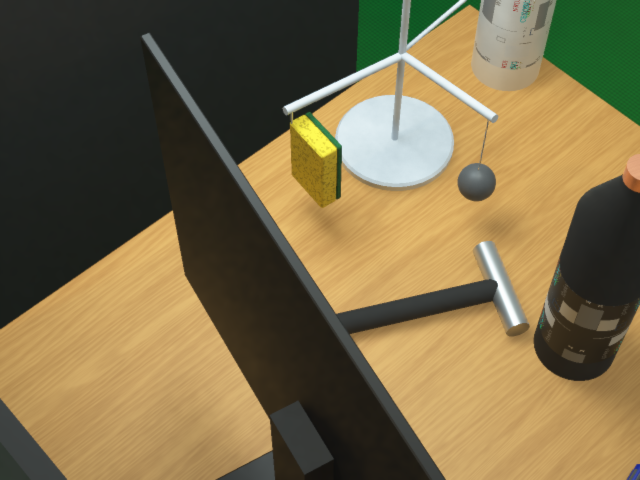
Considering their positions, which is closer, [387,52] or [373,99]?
[373,99]

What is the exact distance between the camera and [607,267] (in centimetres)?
98.8

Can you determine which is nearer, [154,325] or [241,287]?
[241,287]

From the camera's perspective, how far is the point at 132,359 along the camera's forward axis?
117.9cm

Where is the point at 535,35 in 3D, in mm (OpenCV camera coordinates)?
(259, -246, 1320)

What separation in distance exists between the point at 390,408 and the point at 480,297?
1.880 ft

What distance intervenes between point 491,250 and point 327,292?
18.9 centimetres

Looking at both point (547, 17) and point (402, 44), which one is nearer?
point (402, 44)

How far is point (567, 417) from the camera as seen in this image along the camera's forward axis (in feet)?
3.745

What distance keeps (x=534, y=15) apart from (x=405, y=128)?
0.662 feet

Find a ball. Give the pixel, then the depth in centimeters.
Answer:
[476,182], 120.0 centimeters

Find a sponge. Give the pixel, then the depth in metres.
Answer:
(316, 159), 1.161 metres

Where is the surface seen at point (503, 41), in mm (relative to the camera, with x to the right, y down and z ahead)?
(222, -240, 1327)

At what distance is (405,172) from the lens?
1.304 meters

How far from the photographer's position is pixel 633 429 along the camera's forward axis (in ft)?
3.720

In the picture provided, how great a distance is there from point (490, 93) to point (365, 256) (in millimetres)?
297

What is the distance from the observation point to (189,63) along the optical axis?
4.951 ft

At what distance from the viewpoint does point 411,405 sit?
1.149m

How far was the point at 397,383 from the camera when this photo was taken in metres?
1.163
